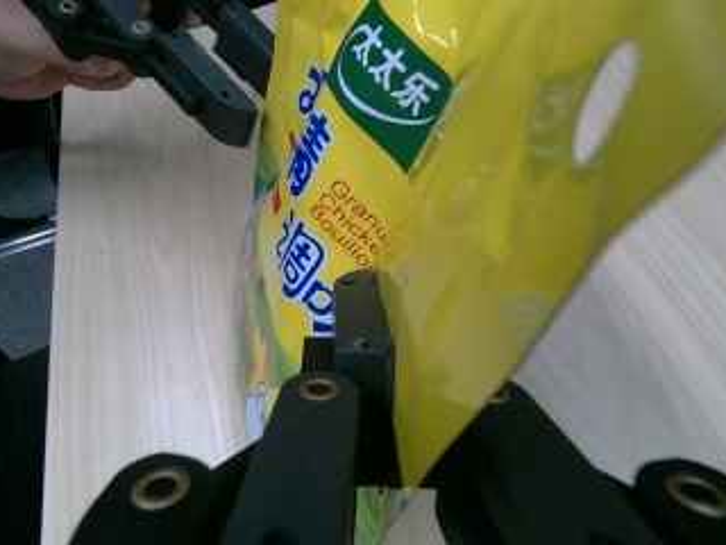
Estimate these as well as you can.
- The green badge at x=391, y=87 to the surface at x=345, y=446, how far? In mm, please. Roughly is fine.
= 69
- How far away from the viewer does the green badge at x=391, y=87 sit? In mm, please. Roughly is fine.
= 97
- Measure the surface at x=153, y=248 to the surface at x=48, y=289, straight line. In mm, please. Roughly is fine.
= 1037
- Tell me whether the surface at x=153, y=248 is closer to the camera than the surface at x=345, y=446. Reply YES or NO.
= NO
